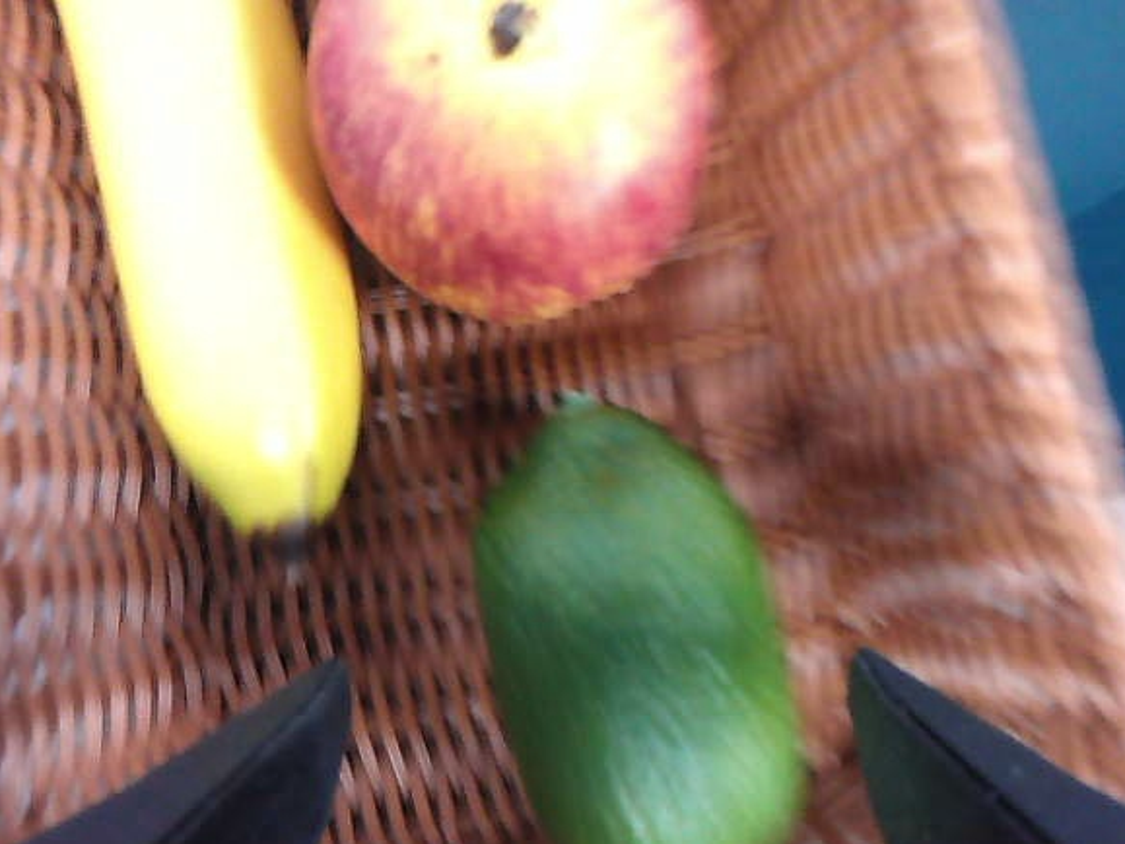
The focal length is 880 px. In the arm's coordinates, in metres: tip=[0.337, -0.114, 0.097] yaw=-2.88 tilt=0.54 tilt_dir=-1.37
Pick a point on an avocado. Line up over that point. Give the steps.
Avocado: at (638, 650)
Where the gripper would land: (607, 675)
Offset right in the picture ≈ 0.005 m
Offset up in the picture ≈ 0.004 m
Picture right, in the arm's axes = (cos(yaw), sin(yaw)) = (cos(-2.88), sin(-2.88)) = (-0.966, -0.259)
Picture up, in the arm's axes = (-sin(yaw), cos(yaw)) = (0.259, -0.966)
Move = offset right × picture right + offset up × picture up = 0.005 × (-0.966, -0.259) + 0.004 × (0.259, -0.966) = (-0.004, -0.005) m
New position = tip + move = (0.337, -0.114) + (-0.004, -0.005) = (0.333, -0.119) m
Length of the move = √((-0.004)² + (-0.005)²) = 0.006 m
Lined up before moving (within 0.02 m)? 0.006 < 0.02, so yes
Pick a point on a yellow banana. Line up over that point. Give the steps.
Yellow banana: at (222, 253)
Where the gripper would land: (607, 675)
Offset right in the picture ≈ -0.065 m
Offset up in the picture ≈ 0.071 m
Picture right, in the arm's axes = (cos(yaw), sin(yaw)) = (cos(-2.88), sin(-2.88)) = (-0.966, -0.259)
Picture up, in the arm's axes = (-sin(yaw), cos(yaw)) = (0.259, -0.966)
Move = offset right × picture right + offset up × picture up = -0.065 × (-0.966, -0.259) + 0.071 × (0.259, -0.966) = (0.081, -0.052) m
New position = tip + move = (0.337, -0.114) + (0.081, -0.052) = (0.418, -0.166) m
Length of the move = √(0.081² + (-0.052)²) = 0.096 m
Lined up before moving (within 0.02 m)? 0.096 ≥ 0.02, so no
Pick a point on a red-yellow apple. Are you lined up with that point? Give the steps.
Red-yellow apple: at (510, 146)
Where the gripper would land: (607, 675)
Offset right in the picture ≈ -0.015 m
Offset up in the picture ≈ 0.080 m
Picture right, in the arm's axes = (cos(yaw), sin(yaw)) = (cos(-2.88), sin(-2.88)) = (-0.966, -0.259)
Picture up, in the arm's axes = (-sin(yaw), cos(yaw)) = (0.259, -0.966)
Move = offset right × picture right + offset up × picture up = -0.015 × (-0.966, -0.259) + 0.080 × (0.259, -0.966) = (0.035, -0.073) m
New position = tip + move = (0.337, -0.114) + (0.035, -0.073) = (0.372, -0.187) m
Length of the move = √(0.035² + (-0.073)²) = 0.081 m
Lined up (within 0.02 m)? 0.081 ≥ 0.02, so no
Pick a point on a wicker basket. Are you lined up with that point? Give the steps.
Wicker basket: at (902, 389)
Where the gripper would land: (607, 675)
Offset right in the picture ≈ 0.057 m
Offset up in the picture ≈ 0.051 m
Picture right, in the arm's axes = (cos(yaw), sin(yaw)) = (cos(-2.88), sin(-2.88)) = (-0.966, -0.259)
Picture up, in the arm's axes = (-sin(yaw), cos(yaw)) = (0.259, -0.966)
Move = offset right × picture right + offset up × picture up = 0.057 × (-0.966, -0.259) + 0.051 × (0.259, -0.966) = (-0.042, -0.064) m
New position = tip + move = (0.337, -0.114) + (-0.042, -0.064) = (0.295, -0.178) m
Length of the move = √((-0.042)² + (-0.064)²) = 0.077 m
Lined up (within 0.02 m)? 0.077 ≥ 0.02, so no
